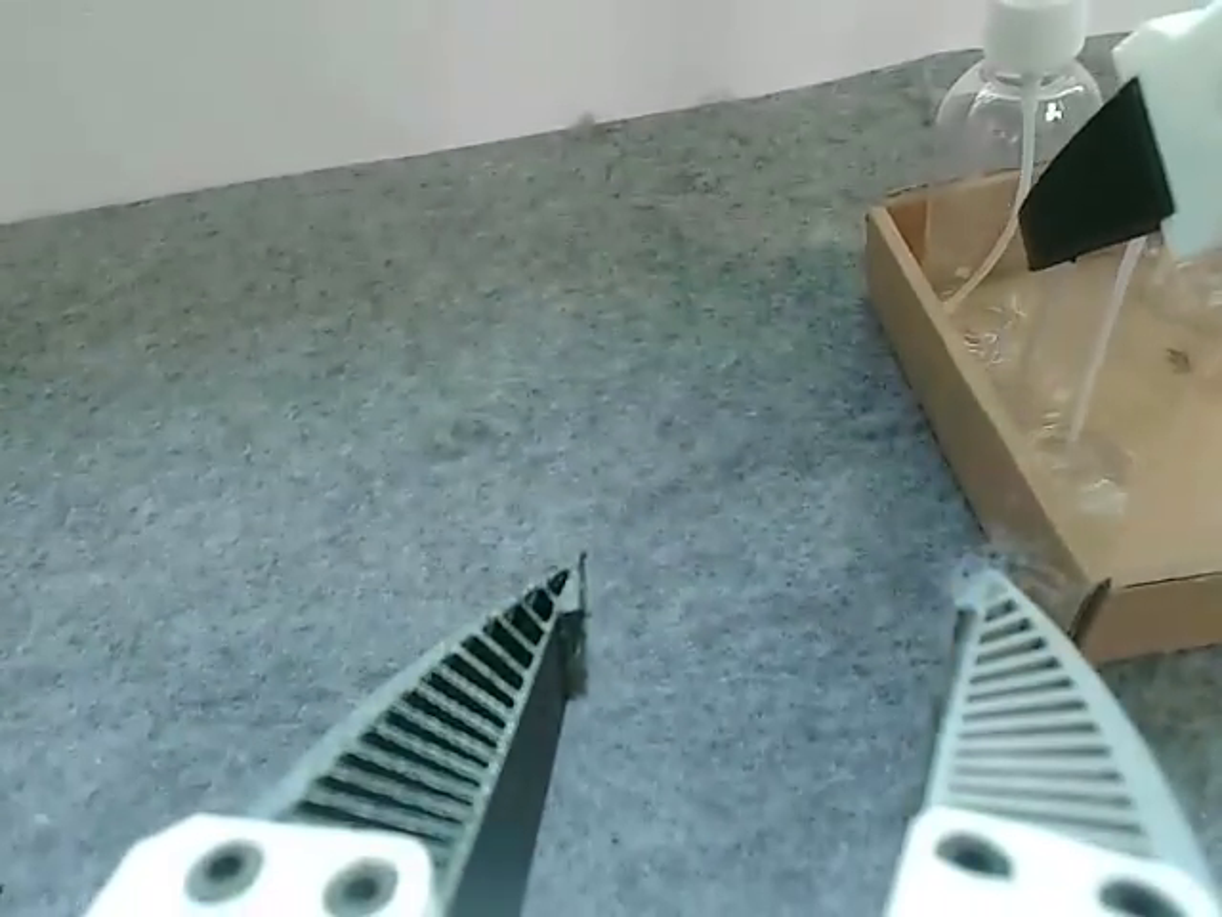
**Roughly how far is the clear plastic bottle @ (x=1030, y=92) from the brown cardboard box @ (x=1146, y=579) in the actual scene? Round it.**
approximately 12 cm

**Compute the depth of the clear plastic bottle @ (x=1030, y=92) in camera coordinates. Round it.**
approximately 22 cm

